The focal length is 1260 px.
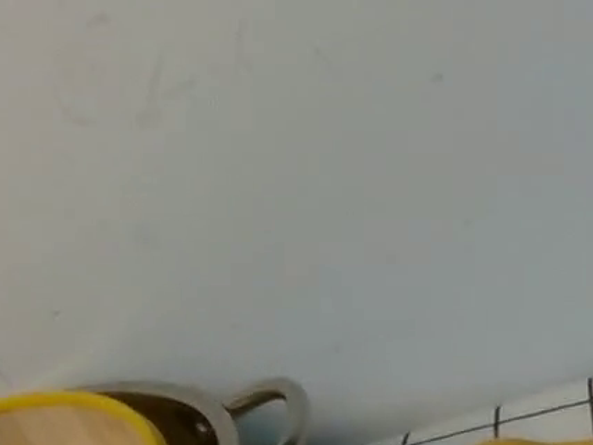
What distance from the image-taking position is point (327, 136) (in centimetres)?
56.3

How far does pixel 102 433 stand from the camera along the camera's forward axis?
0.590 m

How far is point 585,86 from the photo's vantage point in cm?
53.9

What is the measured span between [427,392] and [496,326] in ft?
0.167

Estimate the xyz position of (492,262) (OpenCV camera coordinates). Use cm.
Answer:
(9.0, 1.8, 58.0)

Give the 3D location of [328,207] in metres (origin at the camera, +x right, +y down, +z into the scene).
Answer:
(0.014, -0.007, 0.578)

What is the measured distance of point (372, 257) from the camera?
58.6 cm

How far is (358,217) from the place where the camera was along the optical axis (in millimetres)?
578

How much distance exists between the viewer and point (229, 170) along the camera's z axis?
1.888 ft

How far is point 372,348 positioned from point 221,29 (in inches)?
6.53

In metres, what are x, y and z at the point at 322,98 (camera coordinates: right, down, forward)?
(0.012, -0.054, 0.556)

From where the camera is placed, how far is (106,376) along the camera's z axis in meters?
0.629

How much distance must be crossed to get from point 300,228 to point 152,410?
110 millimetres

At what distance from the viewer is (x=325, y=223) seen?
58.1 centimetres

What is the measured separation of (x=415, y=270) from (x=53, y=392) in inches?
6.84

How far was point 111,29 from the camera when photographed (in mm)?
556

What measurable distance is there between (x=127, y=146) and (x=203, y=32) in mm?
64

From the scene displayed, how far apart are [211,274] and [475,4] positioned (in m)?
0.176
